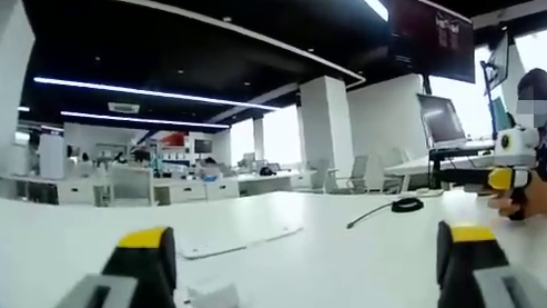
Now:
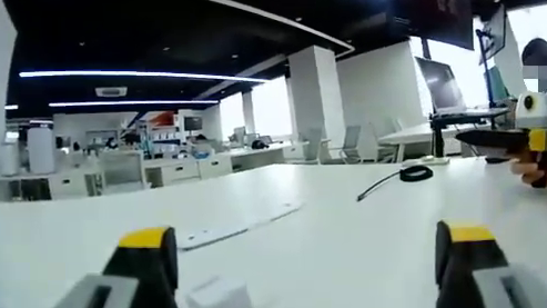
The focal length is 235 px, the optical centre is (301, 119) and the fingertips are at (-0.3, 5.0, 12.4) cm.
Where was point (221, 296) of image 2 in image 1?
[216, 288]
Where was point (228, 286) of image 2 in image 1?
[224, 282]
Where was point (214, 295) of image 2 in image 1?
[211, 287]
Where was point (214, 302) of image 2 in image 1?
[210, 292]
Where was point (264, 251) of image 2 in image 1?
[259, 264]
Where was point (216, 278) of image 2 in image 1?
[214, 276]
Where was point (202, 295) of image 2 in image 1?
[200, 286]
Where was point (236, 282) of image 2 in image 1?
[231, 280]
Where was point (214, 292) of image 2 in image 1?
[211, 285]
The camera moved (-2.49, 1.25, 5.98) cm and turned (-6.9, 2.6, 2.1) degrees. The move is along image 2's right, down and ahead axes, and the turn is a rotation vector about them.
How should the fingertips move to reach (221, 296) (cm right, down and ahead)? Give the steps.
Same point in image 1: (216, 288)
Lens distortion: too large to triangulate
Estimated depth ≈ 14.0 cm
Right of the camera ≈ -6.4 cm
Down from the camera ≈ 14.2 cm
From the fingertips = (right, down, depth) - fingertips = (-6.4, 14.2, 14.0) - (-0.3, 5.0, 12.4) = (-6.1, 9.2, 1.6) cm
Would closing now pinch that exact spot? no
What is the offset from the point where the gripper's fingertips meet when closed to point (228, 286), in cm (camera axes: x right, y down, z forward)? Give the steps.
Same point in image 1: (224, 282)
Lens distortion: too large to triangulate
Estimated depth ≈ 15.5 cm
Right of the camera ≈ -6.3 cm
Down from the camera ≈ 14.2 cm
From the fingertips = (right, down, depth) - fingertips = (-6.3, 14.2, 15.5) - (-0.3, 5.0, 12.4) = (-6.0, 9.2, 3.1) cm
Would closing now pinch that exact spot? no
